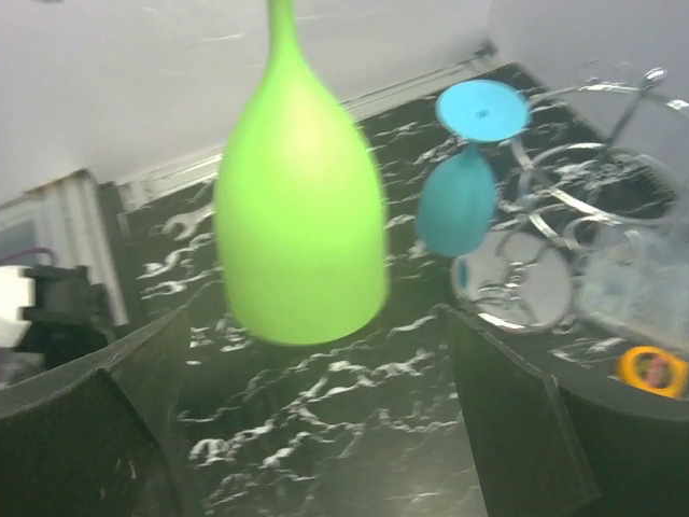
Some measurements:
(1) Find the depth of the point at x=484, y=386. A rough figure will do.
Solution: Roughly 11 centimetres from the viewpoint.
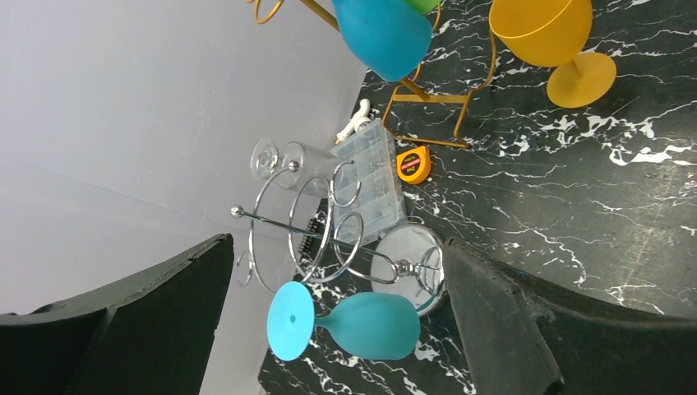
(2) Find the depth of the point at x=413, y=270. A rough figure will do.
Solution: Roughly 53 centimetres from the viewpoint.
